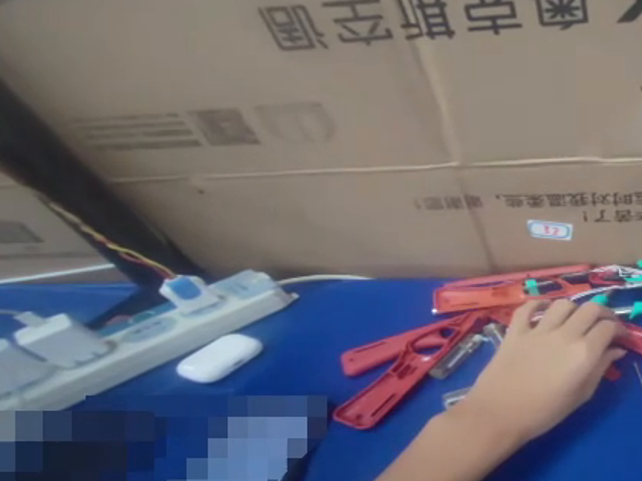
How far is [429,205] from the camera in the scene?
491 mm

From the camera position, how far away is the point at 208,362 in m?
0.527

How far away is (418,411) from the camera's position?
39.4 cm

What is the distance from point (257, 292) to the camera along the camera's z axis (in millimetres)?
595

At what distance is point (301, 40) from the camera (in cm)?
42.4

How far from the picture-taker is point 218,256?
707mm

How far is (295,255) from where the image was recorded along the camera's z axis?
0.652 metres

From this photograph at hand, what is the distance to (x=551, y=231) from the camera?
0.440m

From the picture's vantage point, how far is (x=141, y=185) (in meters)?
0.648
